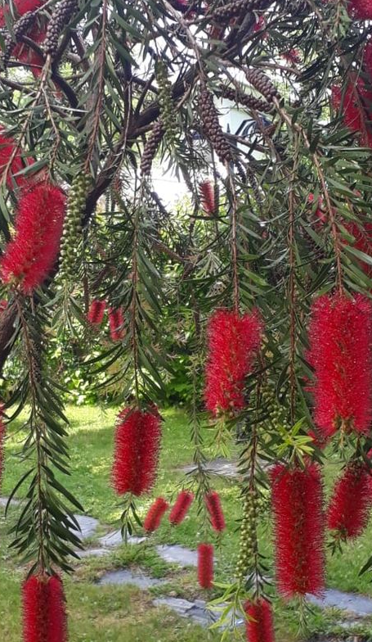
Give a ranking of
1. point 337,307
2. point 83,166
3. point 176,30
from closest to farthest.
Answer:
point 337,307, point 83,166, point 176,30

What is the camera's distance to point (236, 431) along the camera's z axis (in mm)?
1224

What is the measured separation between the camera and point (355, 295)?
935mm

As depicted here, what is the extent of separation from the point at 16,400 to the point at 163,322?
0.59 metres

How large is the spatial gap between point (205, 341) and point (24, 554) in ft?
1.89

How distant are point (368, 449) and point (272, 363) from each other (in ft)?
1.02

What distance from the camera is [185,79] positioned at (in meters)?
1.44

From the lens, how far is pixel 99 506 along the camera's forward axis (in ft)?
17.9

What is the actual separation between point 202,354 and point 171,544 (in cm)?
346

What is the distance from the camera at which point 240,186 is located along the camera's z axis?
1365 millimetres

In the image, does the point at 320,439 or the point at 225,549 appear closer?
the point at 320,439

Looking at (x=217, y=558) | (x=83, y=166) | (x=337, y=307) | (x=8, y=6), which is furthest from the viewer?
(x=217, y=558)

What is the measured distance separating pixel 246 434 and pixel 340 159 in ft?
1.26

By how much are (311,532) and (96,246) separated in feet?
4.82

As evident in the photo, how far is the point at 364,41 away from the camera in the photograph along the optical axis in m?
1.15

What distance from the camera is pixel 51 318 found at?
128 centimetres

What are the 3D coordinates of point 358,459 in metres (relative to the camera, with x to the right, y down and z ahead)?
(0.25, 0.20, 1.18)

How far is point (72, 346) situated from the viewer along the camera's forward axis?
1.88 metres

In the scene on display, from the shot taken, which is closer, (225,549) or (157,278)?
(157,278)

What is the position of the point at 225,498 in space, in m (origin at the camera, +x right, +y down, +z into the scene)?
(0.27, 1.24, 5.60)

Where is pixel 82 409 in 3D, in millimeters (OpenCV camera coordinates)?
(-1076, 912, 8321)

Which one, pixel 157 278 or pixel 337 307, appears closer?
pixel 337 307

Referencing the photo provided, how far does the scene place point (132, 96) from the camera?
6.12ft
